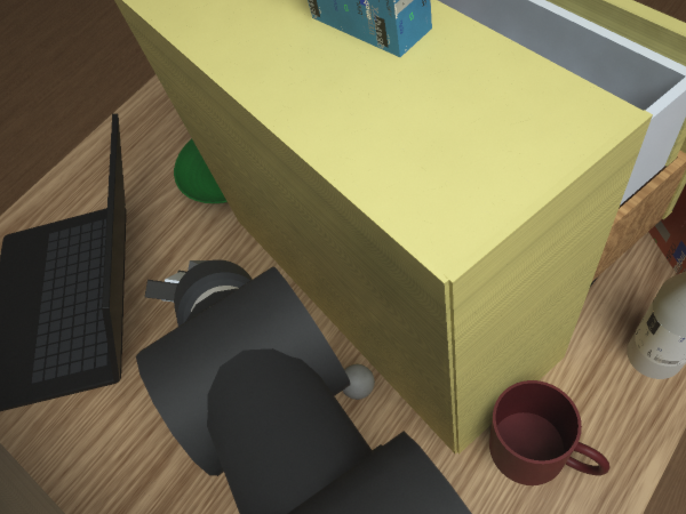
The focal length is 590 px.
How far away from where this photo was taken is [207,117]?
58.8 cm

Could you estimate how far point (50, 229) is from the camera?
3.149ft

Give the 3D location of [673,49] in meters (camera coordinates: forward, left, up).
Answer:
(0.434, -0.241, 0.151)

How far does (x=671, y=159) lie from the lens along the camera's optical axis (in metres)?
0.504

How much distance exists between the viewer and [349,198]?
0.386m

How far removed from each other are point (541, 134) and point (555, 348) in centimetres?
33.2

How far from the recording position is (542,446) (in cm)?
65.8

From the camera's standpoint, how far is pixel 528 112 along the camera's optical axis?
39.7cm

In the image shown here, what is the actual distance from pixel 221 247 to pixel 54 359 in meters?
0.283

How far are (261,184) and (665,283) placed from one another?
413 millimetres

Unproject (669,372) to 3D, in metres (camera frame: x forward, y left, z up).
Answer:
(0.662, -0.365, -0.130)

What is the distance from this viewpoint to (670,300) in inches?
22.44

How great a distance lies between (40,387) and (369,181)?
2.110 feet

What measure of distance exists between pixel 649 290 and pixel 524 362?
0.257 metres

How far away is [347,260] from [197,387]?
0.184 meters

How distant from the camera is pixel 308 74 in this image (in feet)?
1.500

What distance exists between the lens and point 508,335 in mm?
486

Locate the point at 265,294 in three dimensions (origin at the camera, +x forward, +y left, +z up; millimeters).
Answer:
(384, 51, -24)
